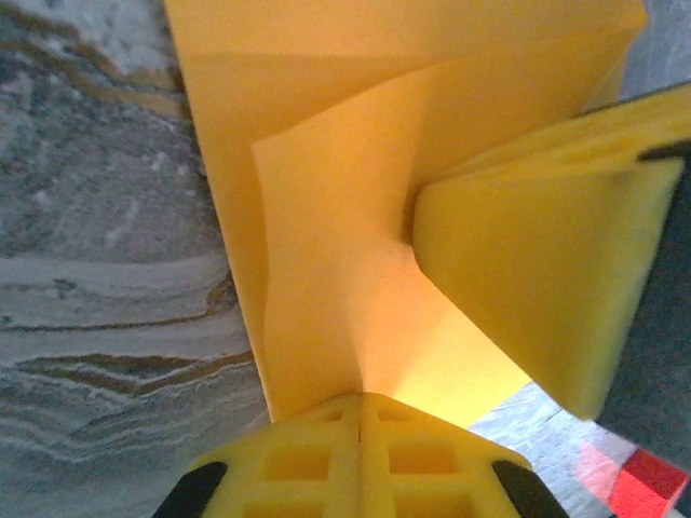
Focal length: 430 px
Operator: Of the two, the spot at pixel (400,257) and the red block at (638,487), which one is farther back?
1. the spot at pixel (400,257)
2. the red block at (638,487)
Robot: 2
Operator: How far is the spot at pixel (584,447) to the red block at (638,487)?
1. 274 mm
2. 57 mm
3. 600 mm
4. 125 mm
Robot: 4
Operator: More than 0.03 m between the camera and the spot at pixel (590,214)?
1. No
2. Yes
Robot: 2
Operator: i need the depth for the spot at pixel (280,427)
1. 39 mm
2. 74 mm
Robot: 2
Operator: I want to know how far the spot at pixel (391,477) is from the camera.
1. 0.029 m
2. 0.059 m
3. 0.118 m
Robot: 2
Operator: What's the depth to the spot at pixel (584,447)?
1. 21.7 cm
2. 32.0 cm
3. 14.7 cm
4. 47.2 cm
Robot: 1
